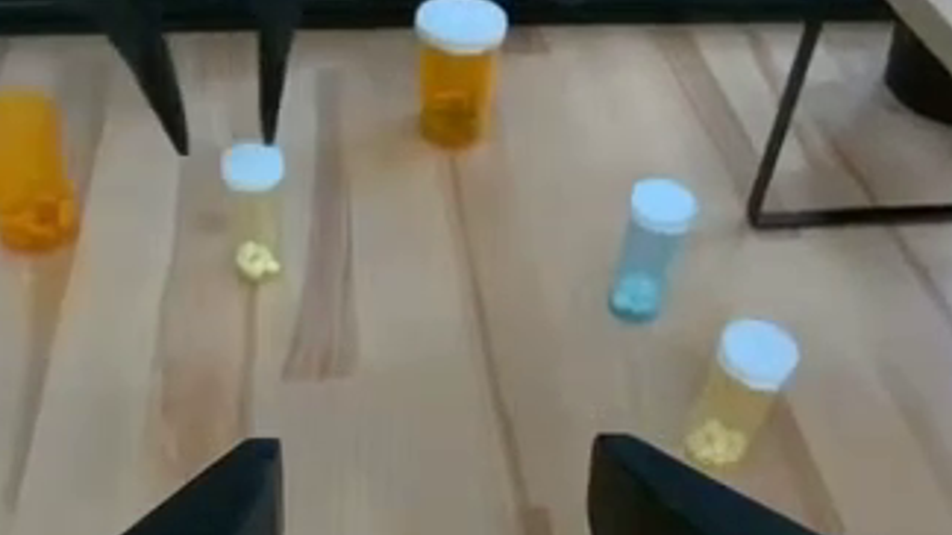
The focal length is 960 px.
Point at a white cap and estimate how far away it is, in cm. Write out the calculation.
Pixel: (462, 22)
Edges: (415, 24), (506, 24)
Size in the image = 506 - 415 = 91 px
Real size ≈ 4.6 cm
Depth = focal length × real size / size in the image = 960 × 4.6 / 91 = 48.5 cm
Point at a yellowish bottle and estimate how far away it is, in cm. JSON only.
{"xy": [756, 363], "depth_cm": 32.8}
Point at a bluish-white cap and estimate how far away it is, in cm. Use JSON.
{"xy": [662, 210], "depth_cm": 38.3}
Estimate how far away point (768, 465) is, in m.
0.37
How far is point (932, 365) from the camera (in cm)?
40.7
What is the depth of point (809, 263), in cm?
45.2
